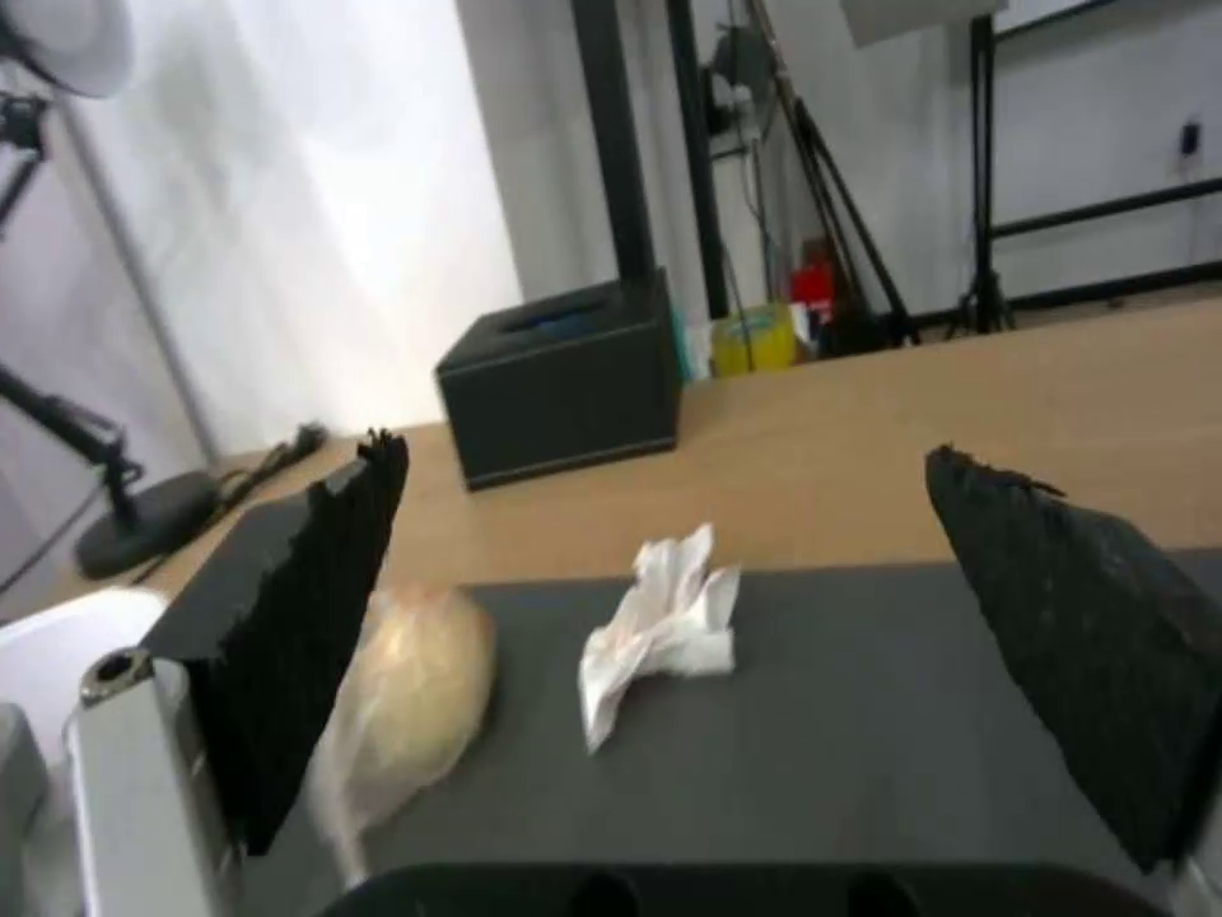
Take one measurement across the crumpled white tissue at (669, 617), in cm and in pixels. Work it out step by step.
Physical size ≈ 9.8 cm
Opposite edges: (578, 672), (739, 577)
Apparent size = √((739 − 578)² + (672 − 577)²) = 187 px
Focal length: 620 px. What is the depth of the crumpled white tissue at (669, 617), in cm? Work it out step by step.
Depth = focal length × physical size / apparent size = 620 × 9.8 / 187 = 32.5 cm
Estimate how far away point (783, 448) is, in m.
0.490
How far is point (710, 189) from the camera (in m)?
1.272
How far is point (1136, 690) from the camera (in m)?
0.076
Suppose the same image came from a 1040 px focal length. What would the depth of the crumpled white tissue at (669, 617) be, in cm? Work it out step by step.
Depth = focal length × physical size / apparent size = 1040 × 9.8 / 187 = 54.5 cm
